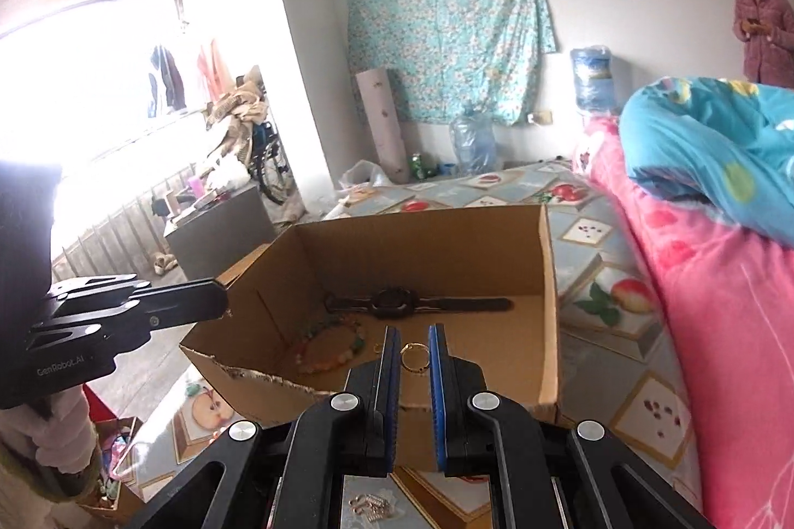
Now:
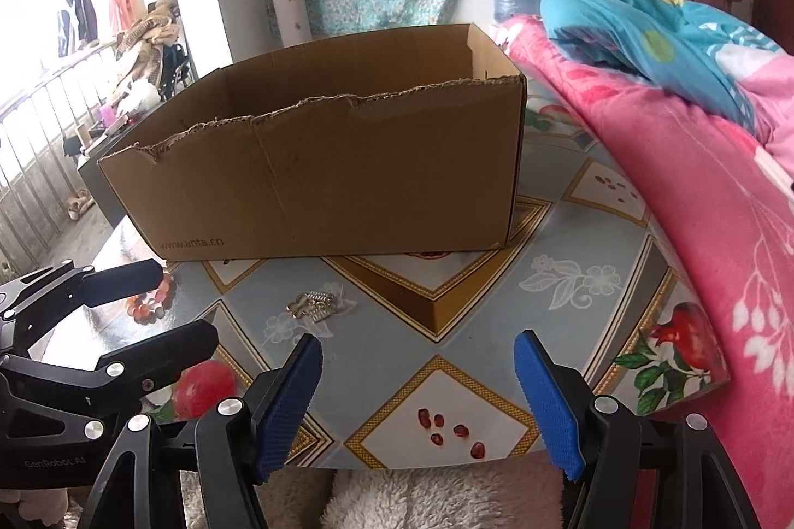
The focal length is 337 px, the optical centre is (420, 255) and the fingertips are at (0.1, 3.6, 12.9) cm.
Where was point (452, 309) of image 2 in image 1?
out of view
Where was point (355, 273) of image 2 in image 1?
[408, 485]
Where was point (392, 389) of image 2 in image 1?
out of view
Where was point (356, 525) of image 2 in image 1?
out of view
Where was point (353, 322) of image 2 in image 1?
[399, 527]
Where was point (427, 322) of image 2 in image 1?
out of view
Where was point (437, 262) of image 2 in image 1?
[477, 487]
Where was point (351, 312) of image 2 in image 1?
[399, 519]
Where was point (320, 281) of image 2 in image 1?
[378, 486]
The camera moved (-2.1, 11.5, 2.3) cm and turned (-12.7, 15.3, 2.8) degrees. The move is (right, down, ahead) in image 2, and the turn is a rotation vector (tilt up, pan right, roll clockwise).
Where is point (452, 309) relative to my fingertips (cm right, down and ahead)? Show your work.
Match in image 1: out of view, so can't triangulate
Depth ≈ 18.8 cm
Right of the camera = (x − centre x) × depth / focal length = (452 − 420) × 18.8 / 337 = 1.8 cm
Down from the camera = (y − centre y) × depth / focal length = (309 − 255) × 18.8 / 337 = 3.0 cm
Offset = (right, down, depth) − fingertips = (1.8, 3.0, 18.8) − (0.1, 3.6, 12.9) = (1.7, -0.6, 5.9) cm
Between the fingers? no
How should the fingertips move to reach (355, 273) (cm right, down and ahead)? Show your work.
Match in image 1: (408, 485)
Lens distortion: too large to triangulate
Depth ≈ 21.3 cm
Right of the camera = (x − centre x) × depth / focal length = (355 − 420) × 21.3 / 337 = -4.1 cm
Down from the camera = (y − centre y) × depth / focal length = (273 − 255) × 21.3 / 337 = 1.1 cm
Offset = (right, down, depth) − fingertips = (-4.1, 1.1, 21.3) − (0.1, 3.6, 12.9) = (-4.2, -2.5, 8.4) cm
Between the fingers? no
